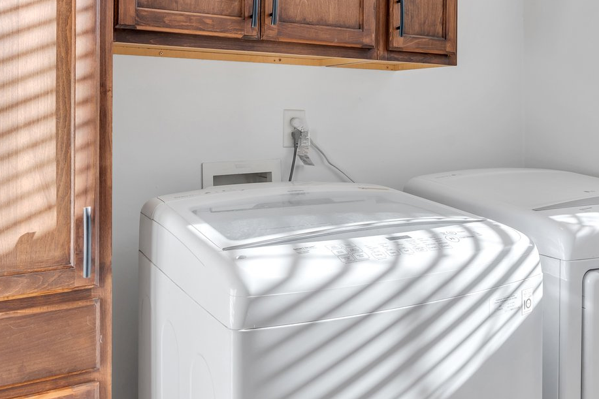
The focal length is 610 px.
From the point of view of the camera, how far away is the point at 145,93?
1665mm

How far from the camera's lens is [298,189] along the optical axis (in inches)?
63.0

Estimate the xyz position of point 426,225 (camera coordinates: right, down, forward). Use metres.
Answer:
(0.27, 0.05, 1.31)

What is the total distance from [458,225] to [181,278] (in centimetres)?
59

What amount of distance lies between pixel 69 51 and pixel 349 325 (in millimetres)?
672

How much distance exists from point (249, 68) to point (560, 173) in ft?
3.59

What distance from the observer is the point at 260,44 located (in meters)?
1.43

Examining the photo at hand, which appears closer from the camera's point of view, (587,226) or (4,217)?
(4,217)

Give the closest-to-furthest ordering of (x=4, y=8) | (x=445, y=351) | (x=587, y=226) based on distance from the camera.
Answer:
(x=4, y=8) → (x=445, y=351) → (x=587, y=226)

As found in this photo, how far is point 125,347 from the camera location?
1.71 meters

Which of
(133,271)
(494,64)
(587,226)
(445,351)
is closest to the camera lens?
(445,351)

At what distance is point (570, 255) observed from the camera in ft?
4.53

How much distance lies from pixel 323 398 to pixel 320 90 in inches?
43.1

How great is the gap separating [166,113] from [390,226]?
2.48 ft

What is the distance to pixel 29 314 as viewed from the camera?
1078 mm

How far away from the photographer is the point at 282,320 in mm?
1037

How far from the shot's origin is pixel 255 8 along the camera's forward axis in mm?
1374

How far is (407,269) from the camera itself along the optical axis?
113 centimetres

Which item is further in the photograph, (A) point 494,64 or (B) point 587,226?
(A) point 494,64

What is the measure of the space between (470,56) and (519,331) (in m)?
1.29

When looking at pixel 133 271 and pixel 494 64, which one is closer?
pixel 133 271

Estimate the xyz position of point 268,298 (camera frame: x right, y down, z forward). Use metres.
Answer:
(-0.05, 0.15, 1.03)

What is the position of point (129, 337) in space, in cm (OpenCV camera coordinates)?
(-45, 35, 170)
